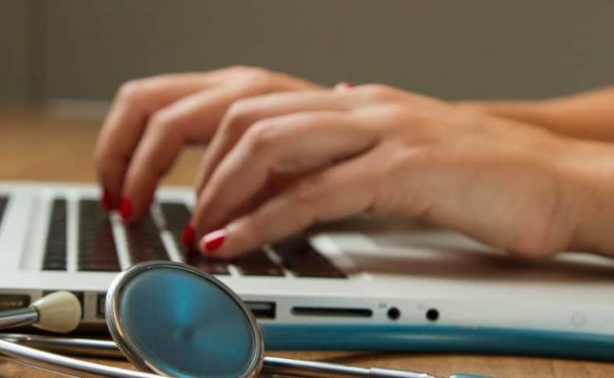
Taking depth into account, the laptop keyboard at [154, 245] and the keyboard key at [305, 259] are 0.05 m apart.
